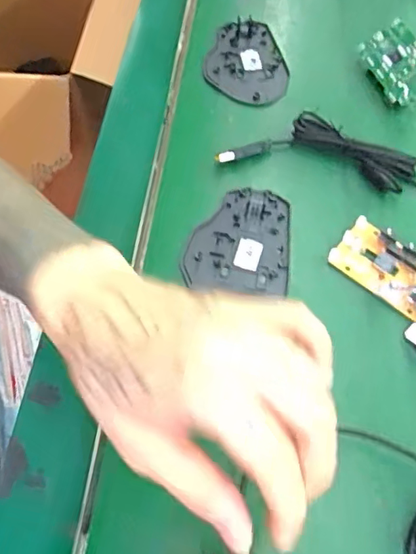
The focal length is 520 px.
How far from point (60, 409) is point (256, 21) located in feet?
1.29

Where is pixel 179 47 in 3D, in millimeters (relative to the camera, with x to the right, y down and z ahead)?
(-29, -232, 495)

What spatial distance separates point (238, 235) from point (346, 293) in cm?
8.4

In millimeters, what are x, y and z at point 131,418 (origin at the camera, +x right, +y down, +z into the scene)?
(-32, 56, 223)

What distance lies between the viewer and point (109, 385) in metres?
0.23

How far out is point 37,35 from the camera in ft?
3.26

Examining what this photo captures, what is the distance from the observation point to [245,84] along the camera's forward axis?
0.46 m

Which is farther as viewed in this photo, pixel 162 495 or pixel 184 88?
pixel 184 88

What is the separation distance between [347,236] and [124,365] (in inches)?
8.39

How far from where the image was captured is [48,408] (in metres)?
0.33

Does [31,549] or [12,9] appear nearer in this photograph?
[31,549]

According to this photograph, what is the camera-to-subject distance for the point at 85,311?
0.23m

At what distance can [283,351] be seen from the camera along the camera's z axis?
238mm

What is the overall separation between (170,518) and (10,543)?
0.289ft

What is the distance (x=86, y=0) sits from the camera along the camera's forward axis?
0.91m

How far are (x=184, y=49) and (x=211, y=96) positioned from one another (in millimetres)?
81

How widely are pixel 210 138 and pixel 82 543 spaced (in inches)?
11.56

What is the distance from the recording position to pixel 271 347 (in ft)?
0.78

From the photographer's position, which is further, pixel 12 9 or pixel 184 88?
pixel 12 9

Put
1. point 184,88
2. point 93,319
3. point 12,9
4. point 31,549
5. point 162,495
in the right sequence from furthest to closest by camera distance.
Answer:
point 12,9
point 184,88
point 162,495
point 31,549
point 93,319

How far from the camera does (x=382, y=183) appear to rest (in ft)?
1.30

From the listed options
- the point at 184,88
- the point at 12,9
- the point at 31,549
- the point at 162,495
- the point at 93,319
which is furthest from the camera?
the point at 12,9

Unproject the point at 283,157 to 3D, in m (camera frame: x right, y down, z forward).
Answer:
(0.060, -0.098, 0.413)
